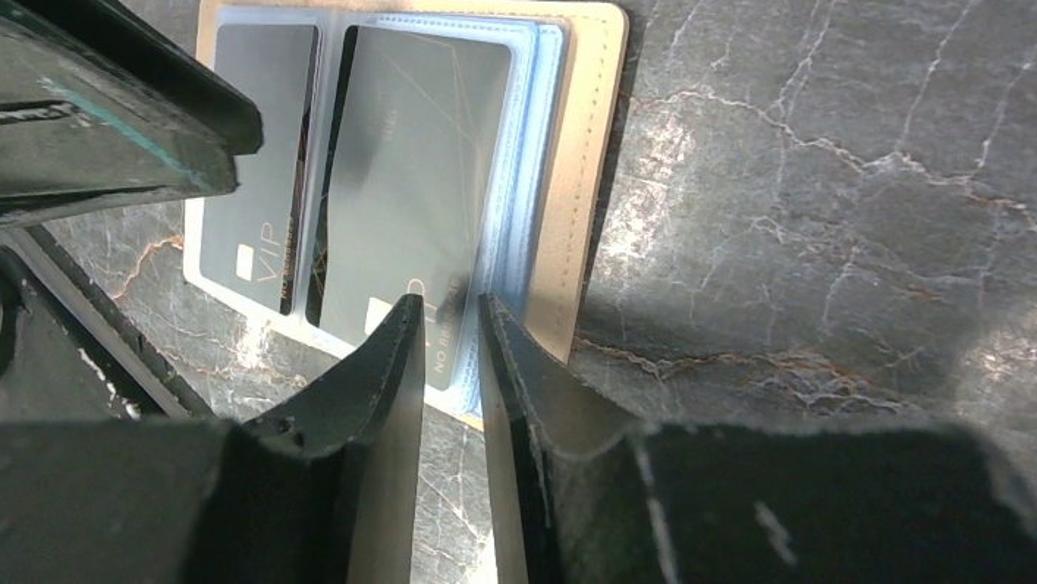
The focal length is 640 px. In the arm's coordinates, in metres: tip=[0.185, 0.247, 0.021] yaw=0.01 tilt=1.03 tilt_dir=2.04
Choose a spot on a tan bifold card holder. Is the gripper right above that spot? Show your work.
Tan bifold card holder: pixel (436, 100)
Going straight down, the gripper lands at: (470, 304)
Error right in the picture ~ -0.008 m
Error up in the picture ~ 0.050 m
Picture right, in the arm's axes = (cos(yaw), sin(yaw)) = (cos(0.01), sin(0.01)) = (1.000, 0.010)
Picture up, in the arm's axes = (-sin(yaw), cos(yaw)) = (-0.010, 1.000)
Move = error right * picture right + error up * picture up = -0.008 * (1.000, 0.010) + 0.050 * (-0.010, 1.000) = (-0.009, 0.050) m
Goal = tip + move = (0.185, 0.247) + (-0.009, 0.050) = (0.176, 0.297) m
Length of the move = sqrt((-0.009)**2 + 0.050**2) = 0.051 m
Lined up (within 0.02 m)? 0.051 >= 0.02, so no
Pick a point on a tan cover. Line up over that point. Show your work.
Tan cover: pixel (596, 22)
Going straight down, the gripper lands at: (470, 304)
Error right in the picture ~ 0.032 m
Error up in the picture ~ 0.064 m
Picture right, in the arm's axes = (cos(yaw), sin(yaw)) = (cos(0.01), sin(0.01)) = (1.000, 0.010)
Picture up, in the arm's axes = (-sin(yaw), cos(yaw)) = (-0.010, 1.000)
Move = error right * picture right + error up * picture up = 0.032 * (1.000, 0.010) + 0.064 * (-0.010, 1.000) = (0.031, 0.064) m
Goal = tip + move = (0.185, 0.247) + (0.031, 0.064) = (0.216, 0.311) m
Length of the move = sqrt(0.031**2 + 0.064**2) = 0.071 m
Lined up to begin with (within 0.02 m)? 0.071 >= 0.02, so no
